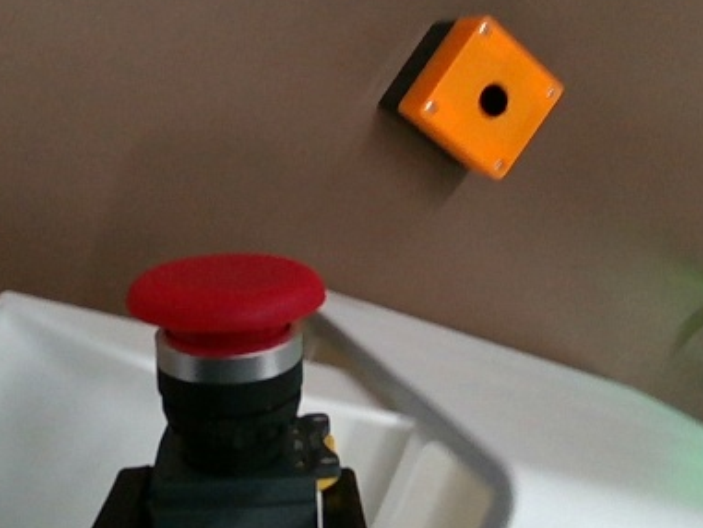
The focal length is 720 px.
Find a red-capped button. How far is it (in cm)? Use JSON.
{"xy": [224, 305], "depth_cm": 12.5}
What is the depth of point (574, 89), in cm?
53.4
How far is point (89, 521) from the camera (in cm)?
33.8
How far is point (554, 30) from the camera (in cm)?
51.6
